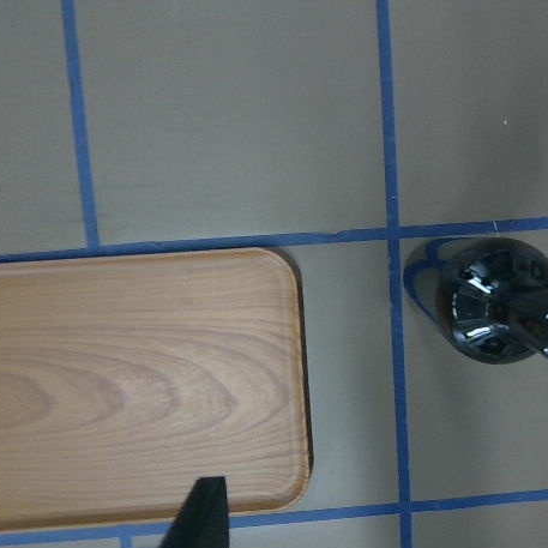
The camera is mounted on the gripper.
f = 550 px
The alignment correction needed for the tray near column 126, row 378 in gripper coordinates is 0.197 metres left and 0.047 metres down.
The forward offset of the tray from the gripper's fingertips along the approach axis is 0.295 metres.
